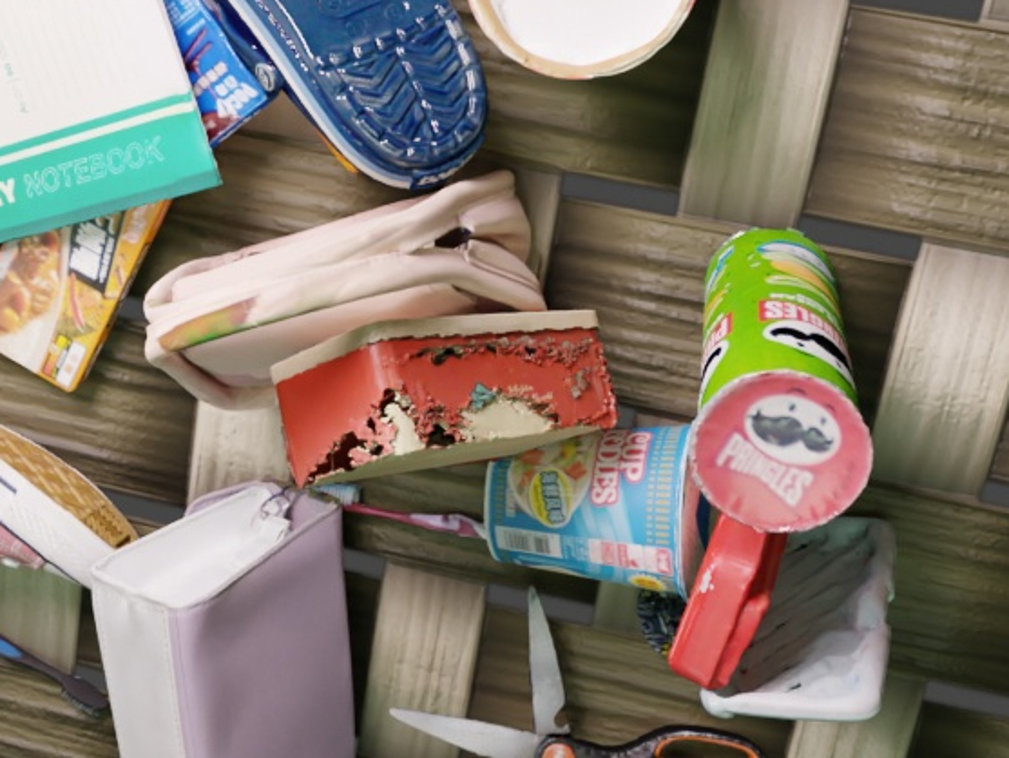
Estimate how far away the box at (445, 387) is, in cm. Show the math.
Opposite edges: (280, 415), (608, 365)
True size parallel to the image plane ~ 16.2 cm
Size in pixels = sqrt((608 - 280)**2 + (415 - 365)**2) = 332 px
Focal length ~ 1660 px
Distance from the camera = focal length * true size / size in pixels = 1660 * 16.2 / 332 = 81.0 cm
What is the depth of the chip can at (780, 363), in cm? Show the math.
Opposite edges: (780, 230), (780, 534)
True size parallel to the image plane ~ 14.2 cm
Size in pixels = 534 - 230 = 304 px
Distance from the camera = focal length * true size / size in pixels = 1660 * 14.2 / 304 = 77.5 cm
